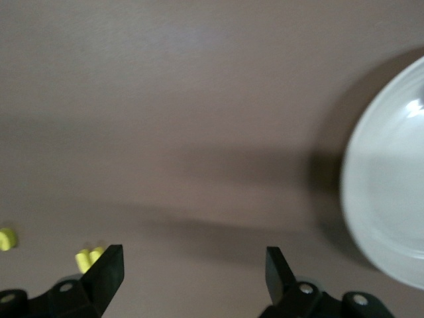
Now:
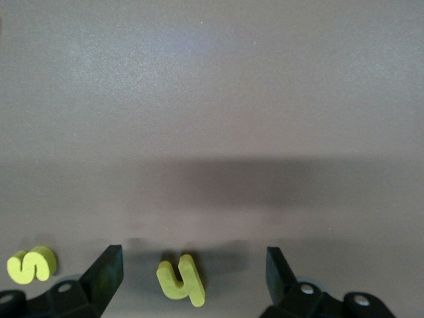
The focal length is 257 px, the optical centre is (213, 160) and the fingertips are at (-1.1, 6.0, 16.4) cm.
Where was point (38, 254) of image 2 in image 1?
[3, 233]
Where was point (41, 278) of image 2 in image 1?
[4, 249]
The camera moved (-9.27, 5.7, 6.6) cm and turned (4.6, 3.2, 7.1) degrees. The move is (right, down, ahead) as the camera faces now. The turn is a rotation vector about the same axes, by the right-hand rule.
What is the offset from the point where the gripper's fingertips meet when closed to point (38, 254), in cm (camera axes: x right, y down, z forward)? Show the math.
In image 1: (3, 233)
Lens distortion: small
Without the rotation = (3, 233) rotated by (-4.6, -3.2, -7.1) degrees = (-16, 289)
Parallax in x = -16 - 38 = -54 px
Pixels from centre = -16 - 213 = -229 px
Depth = (focal length * move right - pixels from centre * move ahead) / parallax = (257 * (-9.27) - (-229) * 6.6) / (-54) = (-2382.39 - (-1511.4)) / (-54) = -870.99 / (-54) = 16.1 cm
Right of the camera ~ -11.1 cm
Down from the camera ~ 6.0 cm
From the fingertips = (right, down, depth) - fingertips = (-11.1, 6.0, 16.1) - (-1.1, 6.0, 16.4) = (-10.0, 0.0, -0.3) cm
Is that point where the fingertips would close? no
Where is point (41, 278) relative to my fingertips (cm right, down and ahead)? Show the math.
In image 1: (4, 249)
Lens distortion: small
Without the rotation = (4, 249) rotated by (-4.6, -3.2, -7.1) degrees = (-14, 307)
Parallax in x = -14 - 41 = -55 px
Pixels from centre = -14 - 213 = -227 px
Depth = (focal length * move right - pixels from centre * move ahead) / parallax = (257 * (-9.27) - (-227) * 6.6) / (-55) = (-2382.39 - (-1498.2)) / (-55) = -884.19 / (-55) = 16.1 cm
Right of the camera ~ -11.0 cm
Down from the camera ~ 7.5 cm
From the fingertips = (right, down, depth) - fingertips = (-11.0, 7.5, 16.1) - (-1.1, 6.0, 16.4) = (-9.9, 1.5, -0.3) cm
Is that point where the fingertips would close? no
